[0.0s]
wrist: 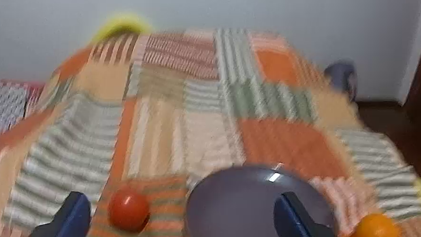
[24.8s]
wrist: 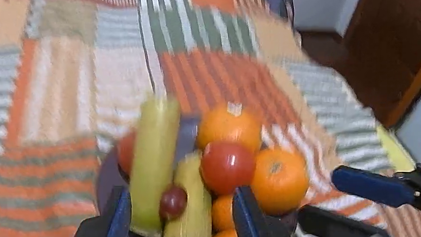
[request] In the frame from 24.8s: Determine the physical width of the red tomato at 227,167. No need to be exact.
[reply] 4 centimeters
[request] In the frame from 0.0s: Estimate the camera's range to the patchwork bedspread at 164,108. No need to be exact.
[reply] 53 centimeters
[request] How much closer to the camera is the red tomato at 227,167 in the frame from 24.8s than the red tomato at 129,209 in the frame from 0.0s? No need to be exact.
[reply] 9 centimeters
